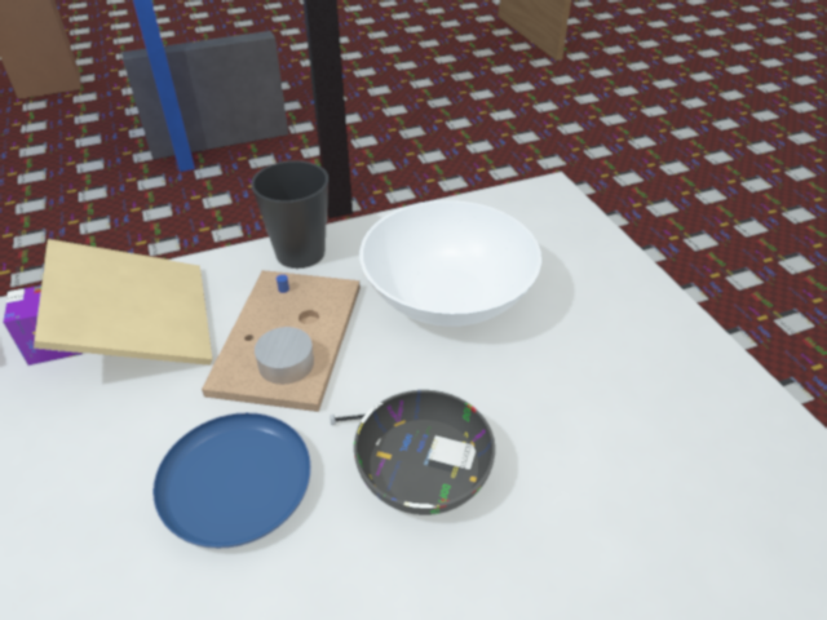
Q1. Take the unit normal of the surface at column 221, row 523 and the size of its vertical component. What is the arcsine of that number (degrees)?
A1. 90

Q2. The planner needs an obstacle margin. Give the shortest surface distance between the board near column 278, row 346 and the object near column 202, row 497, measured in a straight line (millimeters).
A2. 22

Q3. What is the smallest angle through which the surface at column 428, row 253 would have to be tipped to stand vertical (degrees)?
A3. 53

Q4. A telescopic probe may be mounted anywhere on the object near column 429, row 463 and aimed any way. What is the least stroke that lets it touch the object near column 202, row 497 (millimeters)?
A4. 39

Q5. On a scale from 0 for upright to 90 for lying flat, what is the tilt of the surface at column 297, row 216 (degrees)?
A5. 7

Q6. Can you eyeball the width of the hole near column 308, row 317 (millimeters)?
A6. 22

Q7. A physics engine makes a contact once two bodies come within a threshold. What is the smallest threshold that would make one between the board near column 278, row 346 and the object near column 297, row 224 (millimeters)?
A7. 20

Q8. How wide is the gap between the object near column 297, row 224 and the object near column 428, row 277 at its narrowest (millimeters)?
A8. 56

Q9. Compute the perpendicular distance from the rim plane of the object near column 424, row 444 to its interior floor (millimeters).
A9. 28

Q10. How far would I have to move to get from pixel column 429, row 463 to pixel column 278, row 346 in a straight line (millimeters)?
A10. 184

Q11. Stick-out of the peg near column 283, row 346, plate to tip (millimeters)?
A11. 24

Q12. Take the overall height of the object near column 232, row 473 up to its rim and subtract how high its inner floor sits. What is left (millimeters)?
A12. 12

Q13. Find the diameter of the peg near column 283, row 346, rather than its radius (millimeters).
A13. 55

